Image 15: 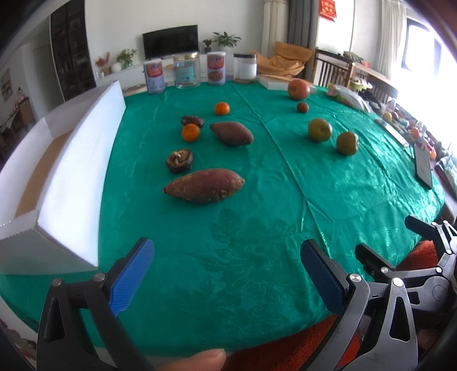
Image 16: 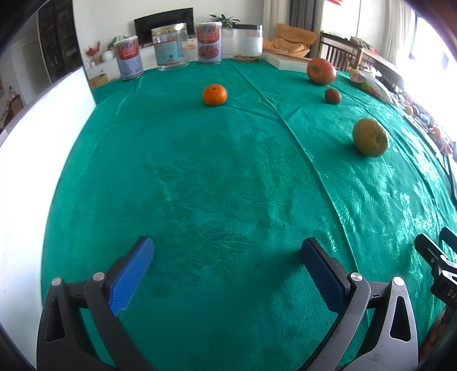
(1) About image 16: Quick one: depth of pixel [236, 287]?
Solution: 97 mm
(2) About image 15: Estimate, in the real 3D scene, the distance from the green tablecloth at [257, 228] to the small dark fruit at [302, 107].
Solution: 352 mm
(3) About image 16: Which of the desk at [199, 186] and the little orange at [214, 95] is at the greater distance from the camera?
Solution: the little orange
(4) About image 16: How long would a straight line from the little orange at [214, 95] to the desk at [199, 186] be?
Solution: 136 mm
